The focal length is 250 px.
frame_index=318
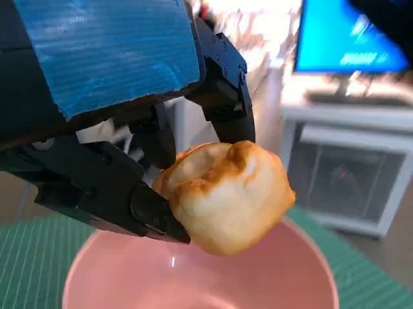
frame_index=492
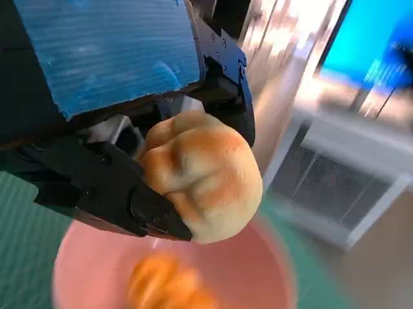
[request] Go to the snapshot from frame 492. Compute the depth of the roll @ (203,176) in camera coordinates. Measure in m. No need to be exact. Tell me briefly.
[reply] Its depth is about 0.11 metres.
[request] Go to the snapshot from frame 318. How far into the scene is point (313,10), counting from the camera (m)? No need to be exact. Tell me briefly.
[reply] The camera is 0.85 metres from point (313,10).
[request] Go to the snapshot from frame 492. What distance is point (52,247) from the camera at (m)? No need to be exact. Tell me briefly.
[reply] 0.29 metres or so.
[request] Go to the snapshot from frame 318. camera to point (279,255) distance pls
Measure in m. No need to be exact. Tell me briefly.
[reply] Approximately 0.24 metres.
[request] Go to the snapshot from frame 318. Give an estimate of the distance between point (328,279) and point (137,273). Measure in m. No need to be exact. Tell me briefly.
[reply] Best guess: 0.17 metres.
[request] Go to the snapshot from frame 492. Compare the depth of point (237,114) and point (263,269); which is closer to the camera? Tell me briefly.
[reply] Should be point (237,114).
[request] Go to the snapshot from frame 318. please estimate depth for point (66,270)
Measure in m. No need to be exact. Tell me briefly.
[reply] Roughly 0.30 metres.
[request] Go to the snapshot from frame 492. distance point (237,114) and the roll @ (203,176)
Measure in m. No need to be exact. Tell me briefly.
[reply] roughly 0.04 metres
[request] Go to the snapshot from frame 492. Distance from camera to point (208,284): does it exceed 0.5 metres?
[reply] No
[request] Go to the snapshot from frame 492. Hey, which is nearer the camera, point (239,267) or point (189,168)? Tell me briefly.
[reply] Pretty sure it's point (189,168).
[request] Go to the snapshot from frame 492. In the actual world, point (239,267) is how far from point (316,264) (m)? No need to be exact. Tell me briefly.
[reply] approx 0.17 metres
